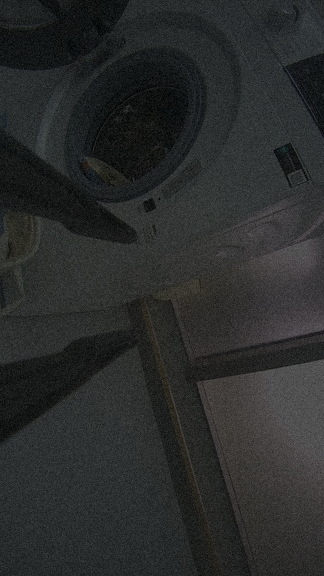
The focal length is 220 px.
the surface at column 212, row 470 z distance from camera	1172 millimeters
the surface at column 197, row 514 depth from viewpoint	967 millimeters
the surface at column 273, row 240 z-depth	541 millimeters
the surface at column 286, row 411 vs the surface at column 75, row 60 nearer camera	the surface at column 75, row 60
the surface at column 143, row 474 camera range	872 millimeters
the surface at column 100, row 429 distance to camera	761 millimeters
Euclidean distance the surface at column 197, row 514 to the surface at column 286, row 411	664 millimeters
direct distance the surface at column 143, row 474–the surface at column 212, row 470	515 millimeters
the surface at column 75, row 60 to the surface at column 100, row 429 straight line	1054 millimeters
